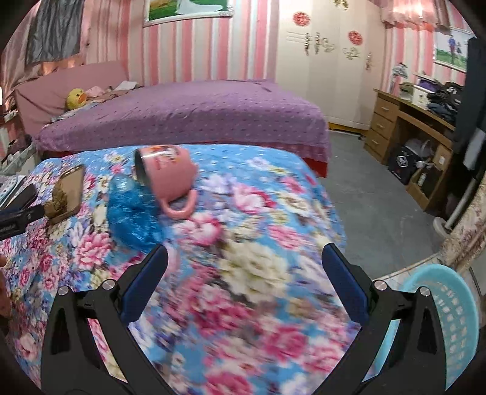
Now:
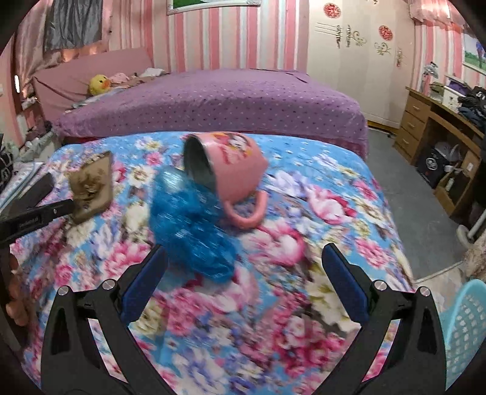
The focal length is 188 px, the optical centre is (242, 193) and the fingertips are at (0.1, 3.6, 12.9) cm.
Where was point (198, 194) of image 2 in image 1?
[139, 193]
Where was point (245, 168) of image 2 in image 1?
[175, 173]
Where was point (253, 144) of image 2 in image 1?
[183, 153]
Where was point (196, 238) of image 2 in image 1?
[135, 223]
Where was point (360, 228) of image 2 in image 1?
[278, 217]
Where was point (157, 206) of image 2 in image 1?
[111, 202]
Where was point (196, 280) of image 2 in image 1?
[138, 256]
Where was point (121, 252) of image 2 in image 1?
[89, 241]
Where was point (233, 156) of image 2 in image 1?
[164, 164]
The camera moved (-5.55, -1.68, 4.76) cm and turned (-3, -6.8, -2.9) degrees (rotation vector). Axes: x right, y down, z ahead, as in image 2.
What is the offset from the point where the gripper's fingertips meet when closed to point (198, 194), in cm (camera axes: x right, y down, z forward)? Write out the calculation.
In image 1: (139, 193)
Lens distortion: too large to triangulate
Depth by eye ~ 15.0 cm
Right of the camera = (x - centre x) * depth / focal length = (198 - 242) * 15.0 / 188 = -3.5 cm
Down from the camera = (y - centre y) * depth / focal length = (194 - 193) * 15.0 / 188 = 0.1 cm
Offset = (right, down, depth) - fingertips = (-3.5, 0.1, 15.0) - (0.1, 3.6, 12.9) = (-3.6, -3.5, 2.1) cm
Between the fingers? no
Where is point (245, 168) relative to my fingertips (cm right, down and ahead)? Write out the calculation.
In image 1: (175, 173)
Lens distortion: too large to triangulate
Depth by eye ~ 16.8 cm
Right of the camera = (x - centre x) * depth / focal length = (245 - 242) * 16.8 / 188 = 0.3 cm
Down from the camera = (y - centre y) * depth / focal length = (168 - 193) * 16.8 / 188 = -2.2 cm
Offset = (right, down, depth) - fingertips = (0.3, -2.2, 16.8) - (0.1, 3.6, 12.9) = (0.2, -5.8, 3.9) cm
Between the fingers? no
